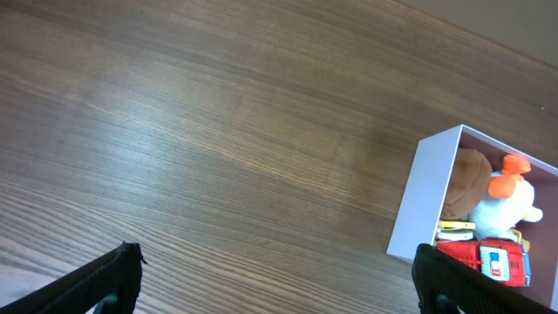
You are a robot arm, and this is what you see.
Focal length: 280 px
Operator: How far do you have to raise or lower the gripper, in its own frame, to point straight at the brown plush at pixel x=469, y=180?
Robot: Down: 0.114 metres.
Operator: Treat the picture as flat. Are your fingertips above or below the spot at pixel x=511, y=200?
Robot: Below.
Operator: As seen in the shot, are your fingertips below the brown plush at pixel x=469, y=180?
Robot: Yes.
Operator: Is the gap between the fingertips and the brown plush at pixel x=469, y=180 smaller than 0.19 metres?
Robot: No.
